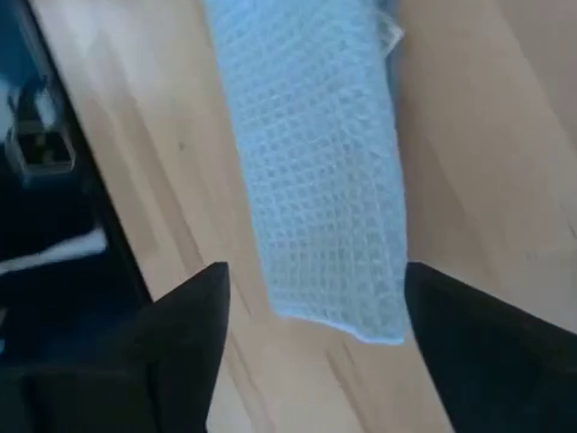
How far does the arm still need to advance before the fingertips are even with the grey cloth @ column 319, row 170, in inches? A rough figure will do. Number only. 3
